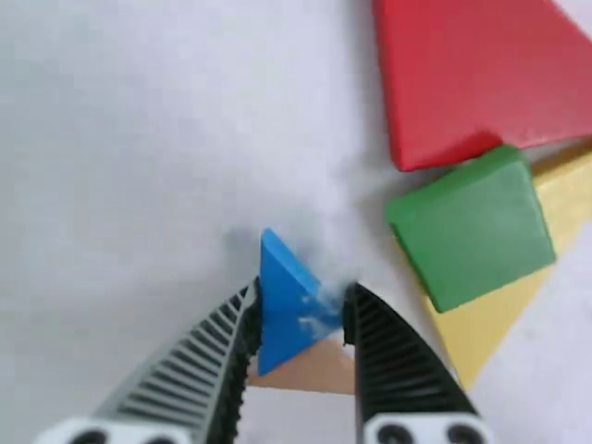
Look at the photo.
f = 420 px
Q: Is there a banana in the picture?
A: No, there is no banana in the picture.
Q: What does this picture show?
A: A gripper with black ridged fingers is at a blue block, with other colorful blocks lying nearby on a pale surface.
Q: hey which is further back, point x=118, y=121 or point x=177, y=277
Answer in JSON.
A: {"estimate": "point x=177, y=277"}
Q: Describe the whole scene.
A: Several colorful blocks lie on a pale, whitish surface, including a red one at the upper right and a green one resting against a yellow one. At the bottom, two black ridged gripper fingers are on either side of a blue block, with a tan-colored piece just below it.
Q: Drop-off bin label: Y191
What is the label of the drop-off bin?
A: The drop-off bin's label is Y191.
Q: Find the distance between the green square located at x=472, y=227 and the camera. In centimetres, please. Answer in JSON.
A: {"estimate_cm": 10.8}
Q: distance camera the light-blue triangle located at x=282, y=310
In centimetres, please. Answer in JSON.
A: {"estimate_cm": 11.6}
Q: Given point x=37, y=425 and point x=18, y=33, return the one closer to the camera. Answer in JSON.
A: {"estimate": "point x=18, y=33"}
